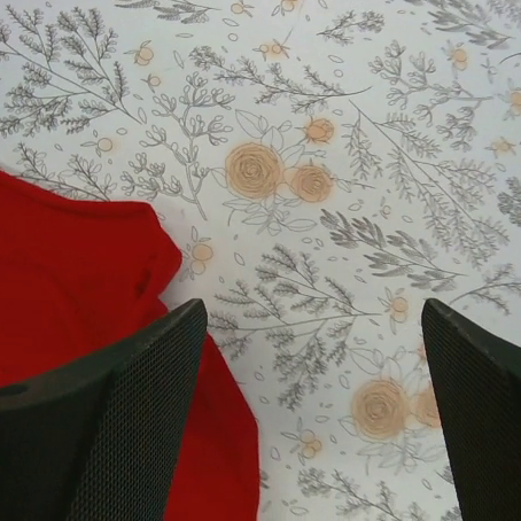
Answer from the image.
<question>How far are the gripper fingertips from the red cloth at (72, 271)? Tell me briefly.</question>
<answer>That's about 191mm.</answer>
